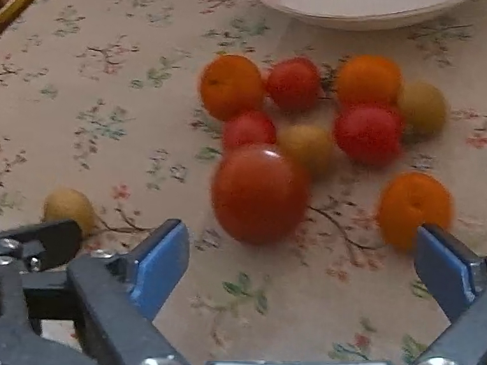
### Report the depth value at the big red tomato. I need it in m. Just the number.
0.186

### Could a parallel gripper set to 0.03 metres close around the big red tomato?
No

